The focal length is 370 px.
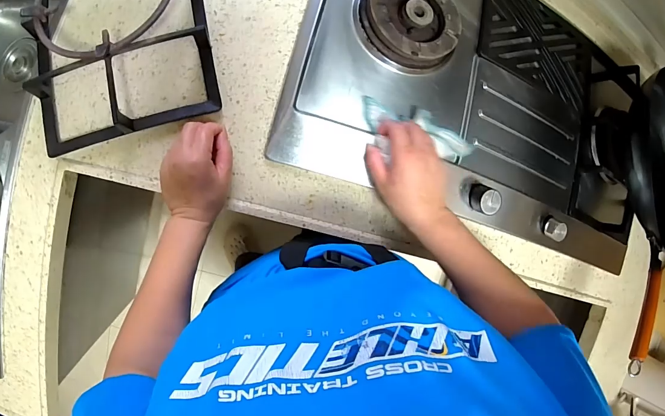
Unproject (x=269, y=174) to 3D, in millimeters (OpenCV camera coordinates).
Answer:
(-78, -42, 461)

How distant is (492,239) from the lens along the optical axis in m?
0.547

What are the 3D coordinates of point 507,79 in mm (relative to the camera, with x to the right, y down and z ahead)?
(281, -208, 523)

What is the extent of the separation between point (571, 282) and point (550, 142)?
0.276m

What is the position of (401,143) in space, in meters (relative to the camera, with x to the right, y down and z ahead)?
(0.081, -0.075, 0.425)

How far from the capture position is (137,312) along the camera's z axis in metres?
0.341

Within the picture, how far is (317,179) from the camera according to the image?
47.7 centimetres

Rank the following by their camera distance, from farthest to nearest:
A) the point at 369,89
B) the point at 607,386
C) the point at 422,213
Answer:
the point at 607,386 → the point at 369,89 → the point at 422,213

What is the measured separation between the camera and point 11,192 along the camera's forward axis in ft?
1.214

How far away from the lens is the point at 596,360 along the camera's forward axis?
0.672 metres

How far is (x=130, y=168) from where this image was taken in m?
0.418

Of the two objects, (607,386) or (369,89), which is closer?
(369,89)

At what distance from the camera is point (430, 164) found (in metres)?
0.427

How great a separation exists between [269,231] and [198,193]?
85.2 cm

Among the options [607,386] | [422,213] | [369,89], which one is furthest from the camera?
[607,386]

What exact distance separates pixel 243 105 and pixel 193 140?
0.090 meters

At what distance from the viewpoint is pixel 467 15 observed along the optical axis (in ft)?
1.695

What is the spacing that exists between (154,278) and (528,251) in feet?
1.843

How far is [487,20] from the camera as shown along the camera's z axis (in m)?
0.503

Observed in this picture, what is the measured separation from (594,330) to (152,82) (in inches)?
38.04

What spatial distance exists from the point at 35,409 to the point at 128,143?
454 mm

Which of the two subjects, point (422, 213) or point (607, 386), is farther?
point (607, 386)
